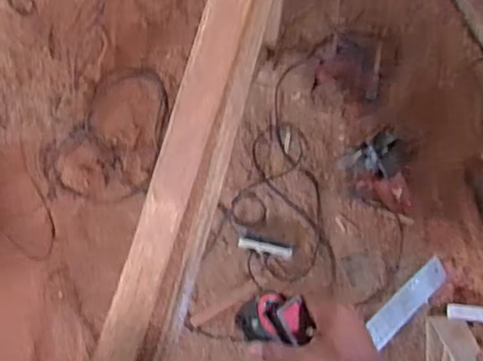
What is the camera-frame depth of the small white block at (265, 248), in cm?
169.5
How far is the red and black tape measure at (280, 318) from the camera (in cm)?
66.4
